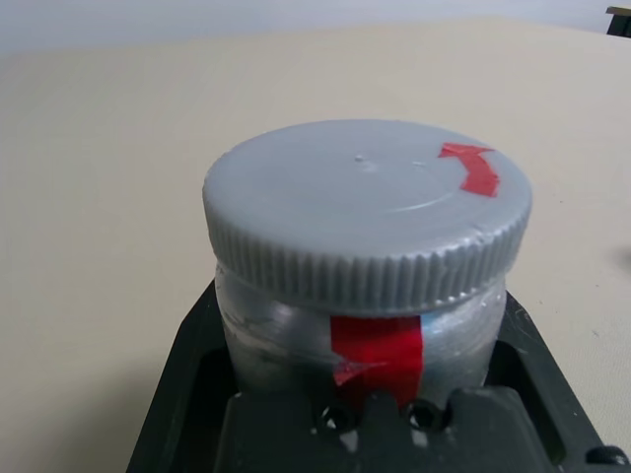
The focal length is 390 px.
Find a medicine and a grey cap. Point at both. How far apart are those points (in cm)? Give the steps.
Medicine: at (367, 236), depth ≈ 5.8 cm
Grey cap: at (362, 217), depth ≈ 6.2 cm
Gap in the image plane ≈ 0.3 cm
Depth gap = 6.2 - 5.8 = 0.4 cm
Total distance = sqrt(gap in the image plane^2 + depth gap^2) = sqrt(0.3^2 + 0.4^2) = 0.5 cm
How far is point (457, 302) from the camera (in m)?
0.063
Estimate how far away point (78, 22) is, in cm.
71.6
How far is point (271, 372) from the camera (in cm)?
7.2
